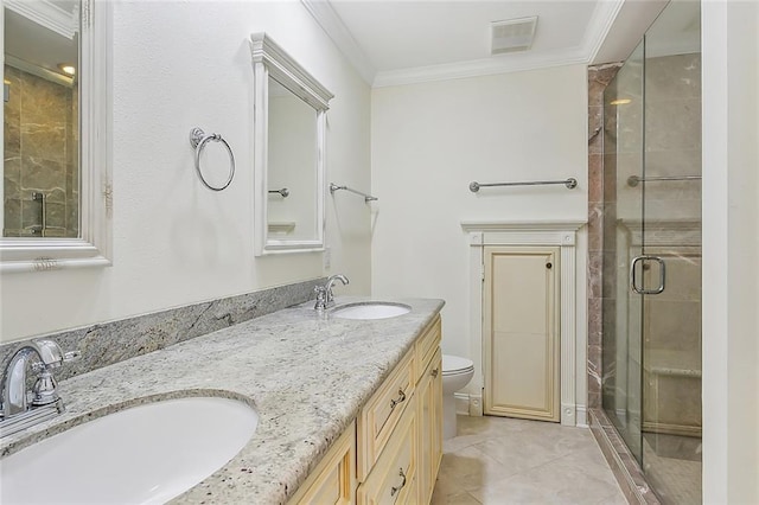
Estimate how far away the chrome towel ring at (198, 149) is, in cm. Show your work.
Opposite edges: (201, 129), (213, 191)
Real span ≈ 19.3 cm
Apparent span = √((213 − 201)² + (191 − 129)²) = 63 px
Focal length ≈ 410 px
Depth = focal length × real span / apparent span = 410 × 19.3 / 63 = 125.6 cm
